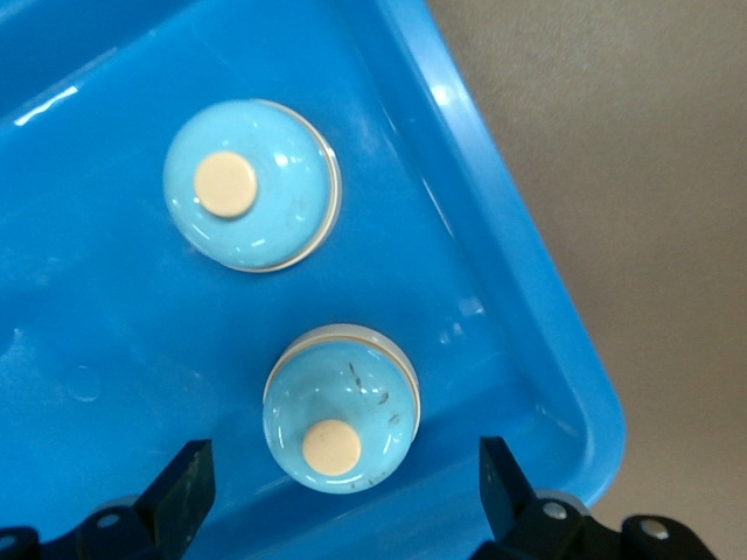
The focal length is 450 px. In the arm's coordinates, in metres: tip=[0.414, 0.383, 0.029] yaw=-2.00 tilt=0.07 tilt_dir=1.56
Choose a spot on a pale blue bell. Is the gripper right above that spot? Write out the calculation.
Pale blue bell: at (341, 406)
Going straight down, the gripper lands at: (346, 446)
Gap right in the image ≈ -0.001 m
Gap up in the image ≈ 0.017 m
Image right, in the arm's axes = (cos(yaw), sin(yaw)) = (cos(-2.00), sin(-2.00)) = (-0.416, -0.909)
Image up, in the arm's axes = (-sin(yaw), cos(yaw)) = (0.909, -0.416)
Move = gap right × image right + gap up × image up = -0.001 × (-0.416, -0.909) + 0.017 × (0.909, -0.416) = (0.016, -0.006) m
New position = tip + move = (0.414, 0.383) + (0.016, -0.006) = (0.430, 0.377) m
Distance to move = √(0.016² + (-0.006)²) = 0.017 m
Lined up (within 0.02 m)? 0.017 < 0.02, so yes
